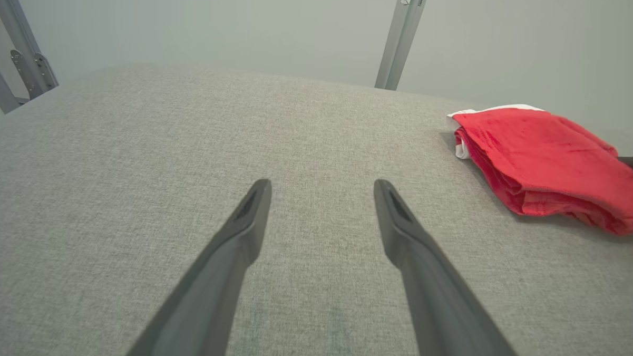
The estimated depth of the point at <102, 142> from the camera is 22 cm.
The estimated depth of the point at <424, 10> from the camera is 61 cm.
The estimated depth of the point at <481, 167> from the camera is 24 cm.
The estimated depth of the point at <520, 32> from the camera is 63 cm.
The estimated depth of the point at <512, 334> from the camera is 15 cm.
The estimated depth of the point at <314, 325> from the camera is 14 cm.
